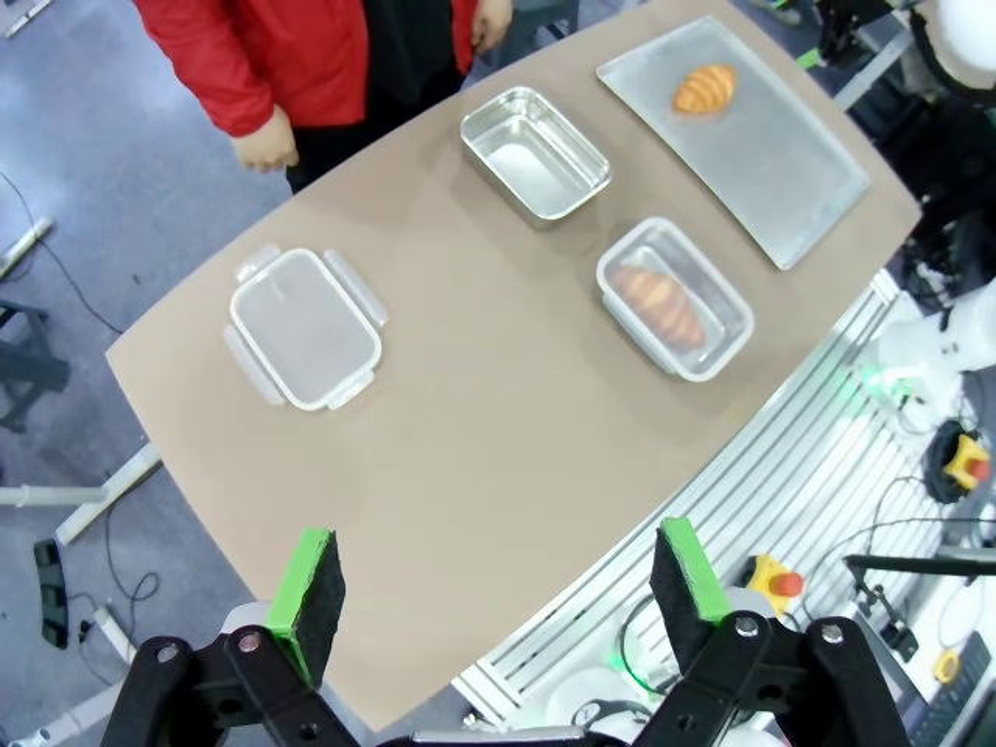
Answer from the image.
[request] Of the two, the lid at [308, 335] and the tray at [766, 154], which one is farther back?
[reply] tray
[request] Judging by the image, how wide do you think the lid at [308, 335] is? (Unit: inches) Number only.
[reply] 5.3
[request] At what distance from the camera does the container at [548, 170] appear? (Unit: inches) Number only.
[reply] 28.3
